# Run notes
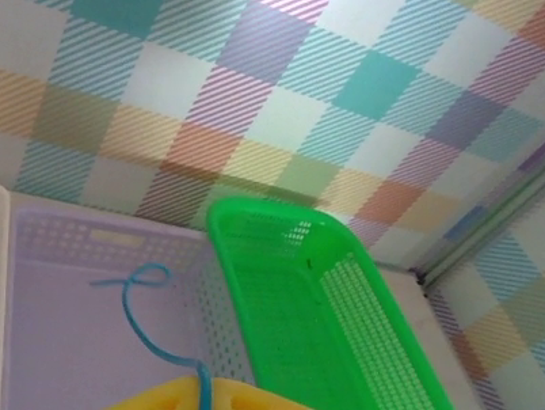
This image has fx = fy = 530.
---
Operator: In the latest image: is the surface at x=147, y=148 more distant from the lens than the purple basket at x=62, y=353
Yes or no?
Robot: Yes.
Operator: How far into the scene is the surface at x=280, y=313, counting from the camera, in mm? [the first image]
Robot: ~761 millimetres.
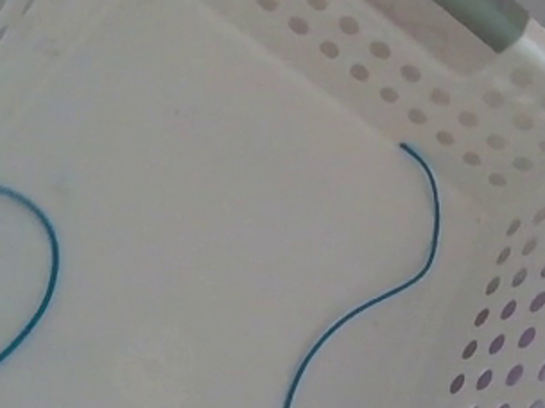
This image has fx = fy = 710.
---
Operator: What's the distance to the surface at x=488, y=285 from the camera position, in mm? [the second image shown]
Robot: ~276 millimetres.
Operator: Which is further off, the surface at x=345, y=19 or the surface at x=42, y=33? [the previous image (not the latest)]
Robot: The surface at x=345, y=19.
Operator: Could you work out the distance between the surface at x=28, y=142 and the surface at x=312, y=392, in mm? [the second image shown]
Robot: ~129 millimetres.
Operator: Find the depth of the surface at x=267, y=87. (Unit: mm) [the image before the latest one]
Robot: ~675 millimetres.
